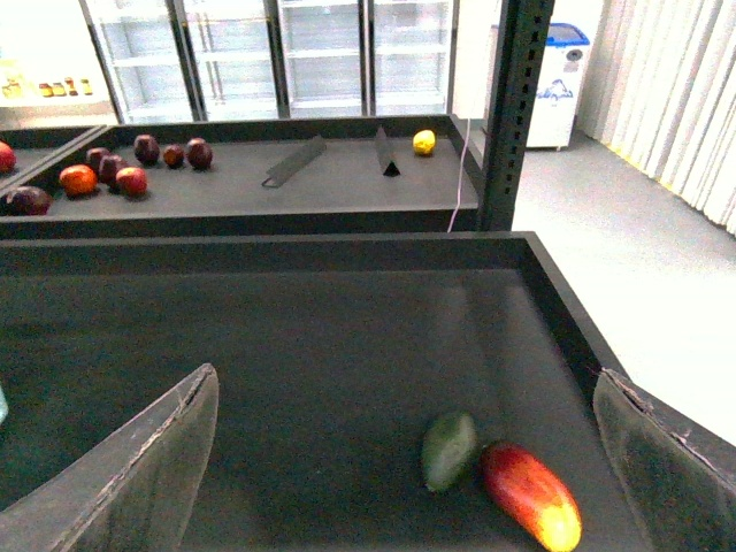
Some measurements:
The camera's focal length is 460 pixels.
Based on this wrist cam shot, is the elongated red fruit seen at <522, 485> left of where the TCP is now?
No.

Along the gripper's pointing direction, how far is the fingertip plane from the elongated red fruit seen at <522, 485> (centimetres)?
21.5 cm.

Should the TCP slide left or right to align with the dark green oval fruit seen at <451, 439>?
Right.

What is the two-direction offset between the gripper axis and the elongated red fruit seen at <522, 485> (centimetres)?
Right 14.5 cm, down 33.4 cm.

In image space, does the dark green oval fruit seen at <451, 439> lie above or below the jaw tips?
Below.

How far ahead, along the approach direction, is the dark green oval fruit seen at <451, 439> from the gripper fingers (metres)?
0.275 m.

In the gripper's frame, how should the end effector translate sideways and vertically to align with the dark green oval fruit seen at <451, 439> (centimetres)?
Right 8.3 cm, down 33.6 cm.

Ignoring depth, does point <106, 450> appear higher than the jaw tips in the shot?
No.

